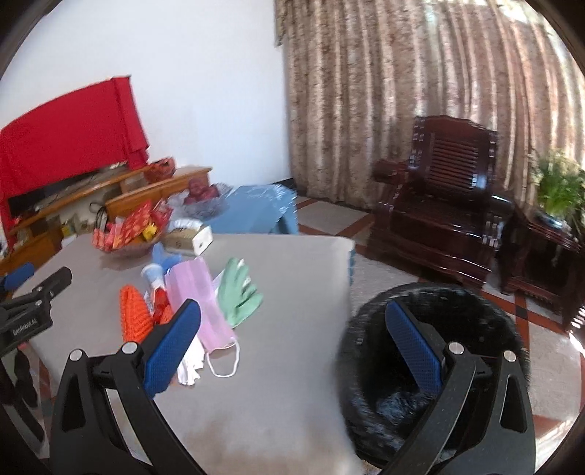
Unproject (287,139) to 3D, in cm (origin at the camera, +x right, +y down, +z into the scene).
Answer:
(-7.3, -122.2, 254.5)

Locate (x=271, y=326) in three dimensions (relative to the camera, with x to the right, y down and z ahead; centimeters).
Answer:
(-3.7, 14.5, 35.2)

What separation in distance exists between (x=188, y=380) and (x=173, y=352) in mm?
254

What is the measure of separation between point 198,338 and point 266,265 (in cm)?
25.5

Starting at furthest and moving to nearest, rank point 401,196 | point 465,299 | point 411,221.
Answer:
point 401,196 → point 411,221 → point 465,299

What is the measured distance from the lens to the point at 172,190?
1335 mm

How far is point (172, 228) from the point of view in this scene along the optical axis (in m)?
0.585

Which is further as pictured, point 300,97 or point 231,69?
point 300,97

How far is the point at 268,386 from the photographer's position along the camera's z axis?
0.254 metres

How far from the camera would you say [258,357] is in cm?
29.7

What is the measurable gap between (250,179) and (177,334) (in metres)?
2.412

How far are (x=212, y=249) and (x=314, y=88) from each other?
2.101 m

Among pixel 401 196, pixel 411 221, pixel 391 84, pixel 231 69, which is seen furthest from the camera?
pixel 231 69

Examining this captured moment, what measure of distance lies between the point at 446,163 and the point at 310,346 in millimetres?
1634

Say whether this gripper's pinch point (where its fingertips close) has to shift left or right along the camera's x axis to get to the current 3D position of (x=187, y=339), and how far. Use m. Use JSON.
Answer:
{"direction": "left", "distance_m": 0.049}

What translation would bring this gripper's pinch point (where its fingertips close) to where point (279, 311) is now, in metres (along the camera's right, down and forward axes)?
(-0.025, 0.091, 0.256)

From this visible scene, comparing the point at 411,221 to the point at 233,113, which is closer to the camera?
the point at 411,221

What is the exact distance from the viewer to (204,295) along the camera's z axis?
32.9cm

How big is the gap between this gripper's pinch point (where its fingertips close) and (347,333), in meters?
0.214

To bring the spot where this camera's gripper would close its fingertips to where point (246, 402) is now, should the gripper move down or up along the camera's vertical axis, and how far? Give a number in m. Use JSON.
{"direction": "down", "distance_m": 0.176}

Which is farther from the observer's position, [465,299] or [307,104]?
[307,104]

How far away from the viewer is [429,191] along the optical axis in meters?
1.420

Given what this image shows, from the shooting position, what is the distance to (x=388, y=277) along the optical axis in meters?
1.192

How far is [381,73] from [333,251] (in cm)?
183.5

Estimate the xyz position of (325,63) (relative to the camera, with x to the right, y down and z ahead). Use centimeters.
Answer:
(32.8, -178.4, 174.0)

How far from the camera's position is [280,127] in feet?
7.876

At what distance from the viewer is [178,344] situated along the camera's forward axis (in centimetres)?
7.8
